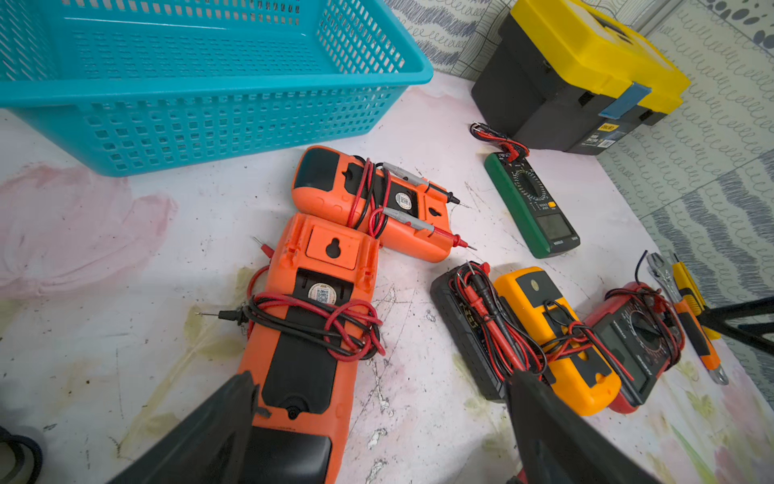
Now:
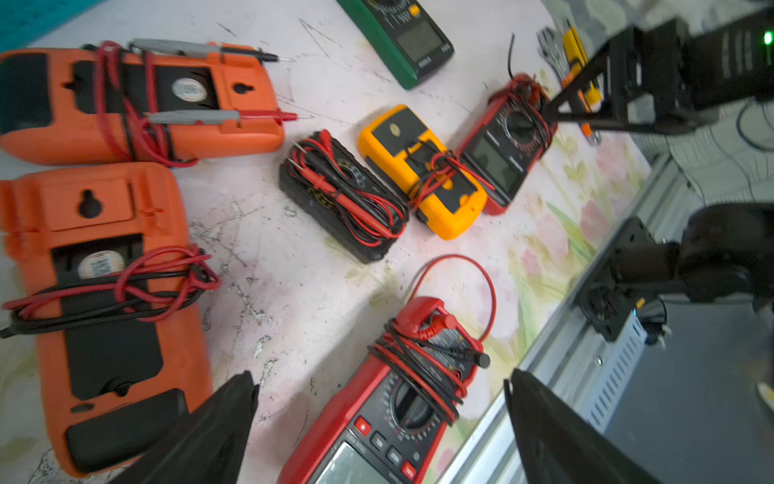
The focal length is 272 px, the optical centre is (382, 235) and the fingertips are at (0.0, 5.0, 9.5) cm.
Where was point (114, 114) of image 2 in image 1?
[363, 199]
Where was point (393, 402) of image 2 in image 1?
out of view
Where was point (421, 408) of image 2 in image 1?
out of view
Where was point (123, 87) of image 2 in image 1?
[372, 186]
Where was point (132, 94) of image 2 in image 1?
[374, 192]
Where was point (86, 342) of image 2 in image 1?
[288, 351]
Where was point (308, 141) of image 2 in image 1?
[476, 267]
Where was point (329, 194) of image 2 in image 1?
[482, 316]
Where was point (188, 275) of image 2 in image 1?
[369, 332]
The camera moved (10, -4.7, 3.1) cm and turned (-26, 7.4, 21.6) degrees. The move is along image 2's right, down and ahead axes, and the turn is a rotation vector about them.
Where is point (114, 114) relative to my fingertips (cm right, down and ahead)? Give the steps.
In image 1: (363, 199)
Lens distortion: small
Corrected for the turn = (363, 199) rotated by (26, -7.4, -21.6) degrees = (280, 76)
Parallax in x = 280 − 114 = 166 px
Pixels from centre = 280 − 382 = -102 px
Depth = (focal length × move right − pixels from centre × move ahead) / parallax = (272 × 10 − (-102) × 3.1) / 166 = (2720 − (-316.2)) / 166 = 3036.2 / 166 = 18.3 cm
Right of the camera ≈ -18.0 cm
Down from the camera ≈ -7.6 cm
Offset = (right, down, depth) − fingertips = (-18.0, -7.6, 18.3) − (0.0, 5.0, 9.5) = (-18.0, -12.6, 8.8) cm
Would closing now pinch that exact spot? no
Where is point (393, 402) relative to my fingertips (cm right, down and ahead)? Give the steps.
In image 1: out of view, so can't triangulate
Depth ≈ 19.8 cm
Right of the camera ≈ 0.9 cm
Down from the camera ≈ 11.3 cm
Offset = (right, down, depth) − fingertips = (0.9, 11.3, 19.8) − (0.0, 5.0, 9.5) = (0.9, 6.3, 10.3) cm
Would closing now pinch that exact spot? no
